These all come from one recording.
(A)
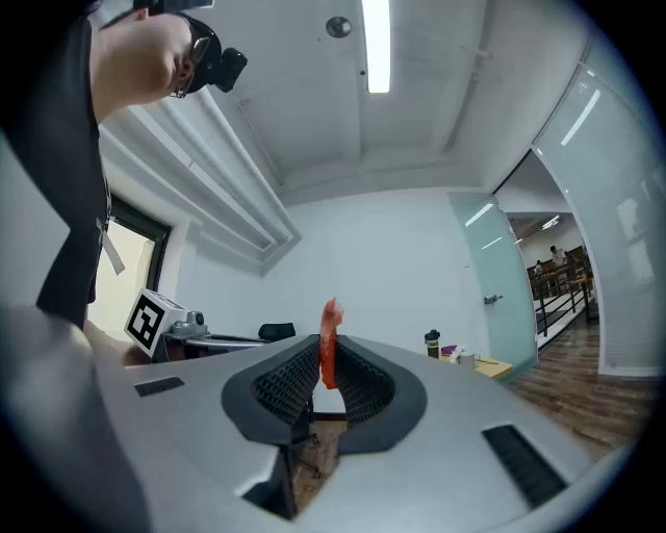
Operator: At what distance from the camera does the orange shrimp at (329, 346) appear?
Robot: 0.1m
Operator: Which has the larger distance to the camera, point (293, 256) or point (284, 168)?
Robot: point (284, 168)
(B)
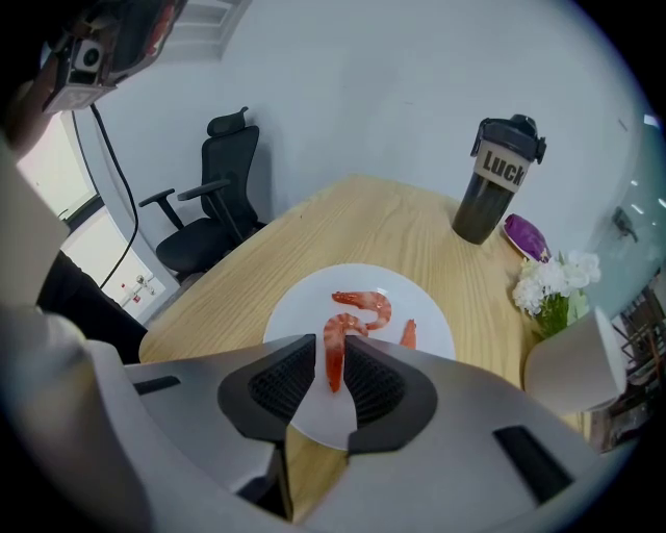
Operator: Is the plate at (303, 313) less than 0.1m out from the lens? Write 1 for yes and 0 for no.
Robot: 0
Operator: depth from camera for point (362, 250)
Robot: 0.2m
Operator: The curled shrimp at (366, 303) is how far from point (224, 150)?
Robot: 1.2m
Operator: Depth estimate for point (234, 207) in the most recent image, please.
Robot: 0.9m
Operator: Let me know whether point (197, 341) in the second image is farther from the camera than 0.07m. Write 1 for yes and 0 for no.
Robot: 1
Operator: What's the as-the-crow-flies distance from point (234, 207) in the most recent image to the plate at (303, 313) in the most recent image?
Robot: 1.1m
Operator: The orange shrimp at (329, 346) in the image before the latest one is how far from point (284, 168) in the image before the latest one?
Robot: 2.7m
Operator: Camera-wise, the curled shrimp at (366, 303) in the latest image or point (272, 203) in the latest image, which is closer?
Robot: the curled shrimp at (366, 303) in the latest image
